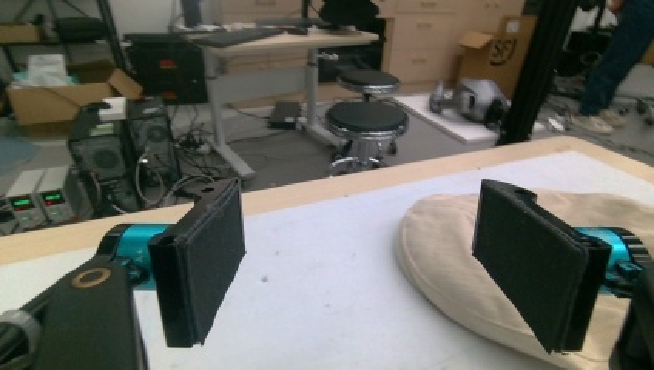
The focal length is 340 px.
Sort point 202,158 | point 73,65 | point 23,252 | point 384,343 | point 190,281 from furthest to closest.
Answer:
point 73,65, point 202,158, point 23,252, point 384,343, point 190,281

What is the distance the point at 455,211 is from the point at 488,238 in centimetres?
19.7

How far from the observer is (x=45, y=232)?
1.116ft

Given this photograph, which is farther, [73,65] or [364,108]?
[73,65]

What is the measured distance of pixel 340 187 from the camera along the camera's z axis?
43.5cm

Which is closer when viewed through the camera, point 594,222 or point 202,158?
point 594,222

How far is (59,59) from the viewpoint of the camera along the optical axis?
190.0 cm

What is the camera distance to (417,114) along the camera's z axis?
250.7 cm

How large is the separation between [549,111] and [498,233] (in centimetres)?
320.5

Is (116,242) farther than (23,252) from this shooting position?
No

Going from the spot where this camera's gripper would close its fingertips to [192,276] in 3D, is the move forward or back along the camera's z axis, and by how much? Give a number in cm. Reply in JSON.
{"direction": "back", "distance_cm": 4.3}

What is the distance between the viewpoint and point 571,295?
0.07 metres

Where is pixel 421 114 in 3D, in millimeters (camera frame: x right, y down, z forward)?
(713, -509, 2467)

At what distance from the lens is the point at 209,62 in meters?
1.55

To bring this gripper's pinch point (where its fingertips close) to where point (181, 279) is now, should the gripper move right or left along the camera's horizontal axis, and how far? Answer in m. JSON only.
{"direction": "left", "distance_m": 0.040}

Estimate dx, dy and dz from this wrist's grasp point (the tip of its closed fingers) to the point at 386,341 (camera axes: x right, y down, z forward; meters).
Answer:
(0.032, 0.104, 0.121)

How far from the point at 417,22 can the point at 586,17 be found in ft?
7.55

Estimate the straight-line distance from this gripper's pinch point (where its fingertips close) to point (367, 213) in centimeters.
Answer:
25.3

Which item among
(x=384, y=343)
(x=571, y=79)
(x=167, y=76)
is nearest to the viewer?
(x=384, y=343)

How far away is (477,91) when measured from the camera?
7.301 feet

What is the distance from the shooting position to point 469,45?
269.3 cm

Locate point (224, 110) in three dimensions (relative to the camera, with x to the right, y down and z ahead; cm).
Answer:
(-73.8, -53.8, 243.9)

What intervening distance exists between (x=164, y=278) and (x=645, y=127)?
3.53 meters

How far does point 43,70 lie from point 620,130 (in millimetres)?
3824

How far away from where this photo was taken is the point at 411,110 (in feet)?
8.43

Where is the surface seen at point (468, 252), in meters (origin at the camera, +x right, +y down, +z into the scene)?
(0.106, 0.051, 0.247)

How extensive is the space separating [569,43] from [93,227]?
4606 mm
